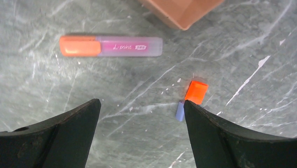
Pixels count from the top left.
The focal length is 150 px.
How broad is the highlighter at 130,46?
1.0 inches
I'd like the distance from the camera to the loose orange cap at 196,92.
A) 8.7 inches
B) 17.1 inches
A
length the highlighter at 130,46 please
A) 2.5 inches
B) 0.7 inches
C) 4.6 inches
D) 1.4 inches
C
